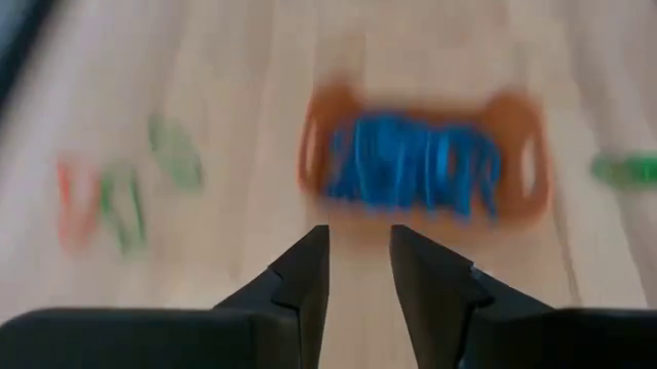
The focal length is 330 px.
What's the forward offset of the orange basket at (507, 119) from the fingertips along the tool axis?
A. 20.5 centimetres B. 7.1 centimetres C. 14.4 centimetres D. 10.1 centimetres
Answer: C
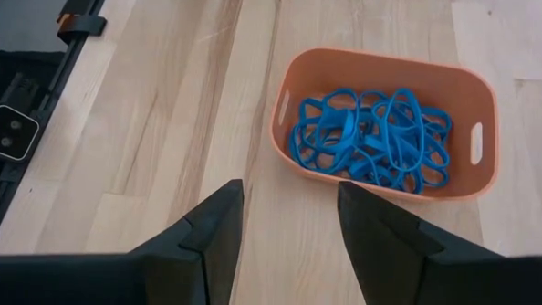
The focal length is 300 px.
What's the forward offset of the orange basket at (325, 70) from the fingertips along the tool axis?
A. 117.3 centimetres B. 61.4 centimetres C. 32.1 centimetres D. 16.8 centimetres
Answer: D
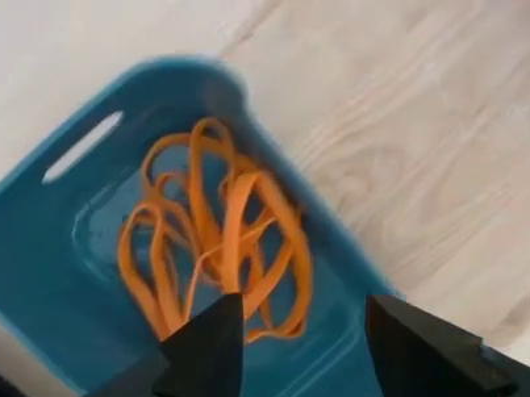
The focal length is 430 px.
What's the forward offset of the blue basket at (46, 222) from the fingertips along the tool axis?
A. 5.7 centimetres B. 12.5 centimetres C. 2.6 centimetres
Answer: A
